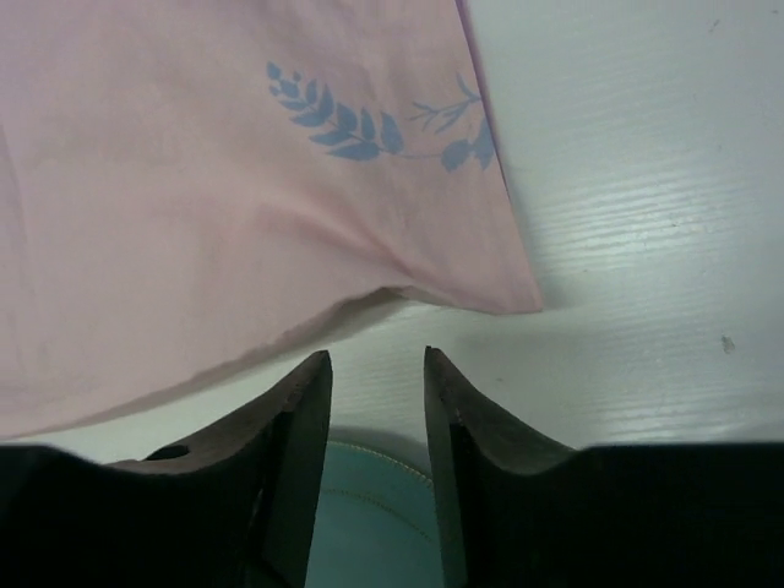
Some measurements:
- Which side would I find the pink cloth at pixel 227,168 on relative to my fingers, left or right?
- The answer is left.
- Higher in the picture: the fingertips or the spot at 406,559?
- The fingertips are higher in the picture.
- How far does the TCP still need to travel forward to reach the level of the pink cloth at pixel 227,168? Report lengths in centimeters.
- About 13.1 cm.
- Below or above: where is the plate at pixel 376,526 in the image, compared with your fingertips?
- In the image, the plate at pixel 376,526 is below the fingertips.
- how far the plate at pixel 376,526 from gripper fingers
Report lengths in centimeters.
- About 11.7 cm straight-line.
